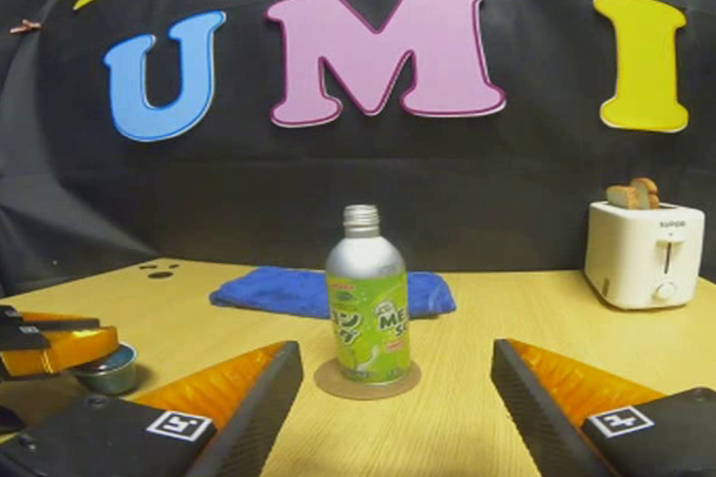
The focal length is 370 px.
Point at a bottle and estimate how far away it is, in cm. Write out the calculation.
Location: (362, 268)
Opposite edges: (328, 299), (407, 290)
Apparent span = √((407 − 328)² + (299 − 290)²) = 80 px
Real span ≈ 6.5 cm
Distance = focal length × real span / apparent span = 370 × 6.5 / 80 = 30.1 cm
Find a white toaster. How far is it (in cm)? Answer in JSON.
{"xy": [644, 241], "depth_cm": 38.6}
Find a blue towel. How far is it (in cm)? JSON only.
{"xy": [283, 291], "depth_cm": 52.3}
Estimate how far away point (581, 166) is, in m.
0.526
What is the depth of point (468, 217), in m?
0.590
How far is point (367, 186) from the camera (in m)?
0.592
